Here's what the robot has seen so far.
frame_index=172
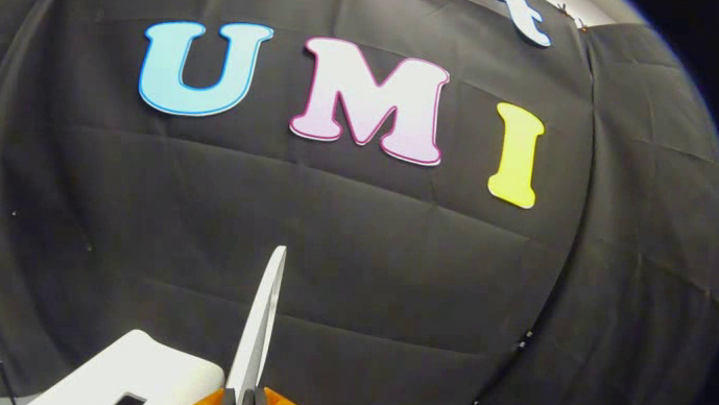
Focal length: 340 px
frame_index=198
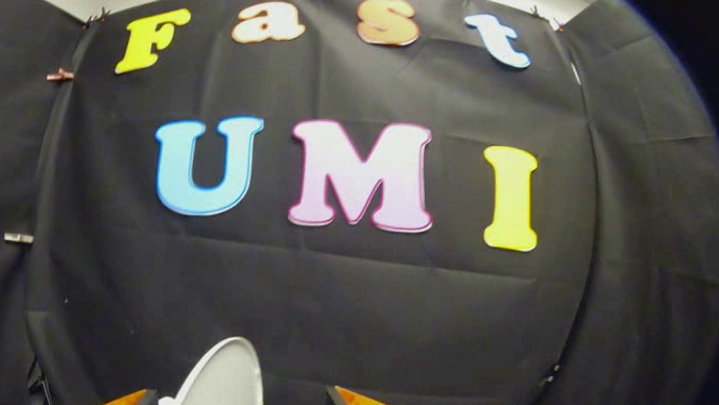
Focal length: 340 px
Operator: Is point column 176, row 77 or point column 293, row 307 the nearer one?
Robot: point column 293, row 307
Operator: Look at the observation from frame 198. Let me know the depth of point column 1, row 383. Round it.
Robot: about 51 cm
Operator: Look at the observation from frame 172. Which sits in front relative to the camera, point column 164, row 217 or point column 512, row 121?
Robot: point column 164, row 217
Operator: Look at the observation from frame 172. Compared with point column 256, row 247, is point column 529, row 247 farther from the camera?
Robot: yes
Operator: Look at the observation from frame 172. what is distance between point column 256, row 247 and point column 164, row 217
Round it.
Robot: about 24 cm
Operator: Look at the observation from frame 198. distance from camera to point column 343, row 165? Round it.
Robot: about 89 cm
